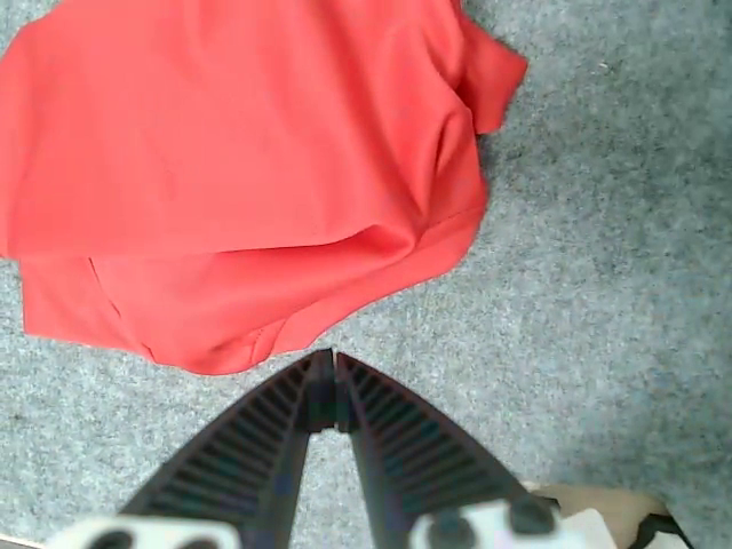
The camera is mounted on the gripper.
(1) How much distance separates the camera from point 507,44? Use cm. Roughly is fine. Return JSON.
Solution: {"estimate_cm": 23}
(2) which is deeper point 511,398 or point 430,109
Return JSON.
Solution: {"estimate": "point 511,398"}
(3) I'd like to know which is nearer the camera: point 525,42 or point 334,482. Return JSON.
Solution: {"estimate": "point 525,42"}
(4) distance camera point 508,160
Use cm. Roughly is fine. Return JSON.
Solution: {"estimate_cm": 23}
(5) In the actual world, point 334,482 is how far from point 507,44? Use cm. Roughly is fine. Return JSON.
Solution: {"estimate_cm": 23}
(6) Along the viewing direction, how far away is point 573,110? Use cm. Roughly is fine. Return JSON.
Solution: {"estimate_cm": 23}
